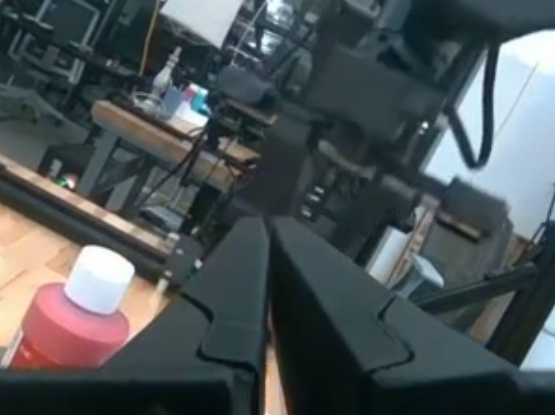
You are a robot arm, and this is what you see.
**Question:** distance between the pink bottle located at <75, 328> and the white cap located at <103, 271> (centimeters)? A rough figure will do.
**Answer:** 3 cm.

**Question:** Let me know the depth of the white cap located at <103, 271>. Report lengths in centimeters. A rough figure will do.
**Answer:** 28 cm.

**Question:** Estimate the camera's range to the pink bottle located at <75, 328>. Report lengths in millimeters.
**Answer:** 264 mm.

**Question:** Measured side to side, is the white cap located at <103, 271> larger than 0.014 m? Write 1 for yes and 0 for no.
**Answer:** 1

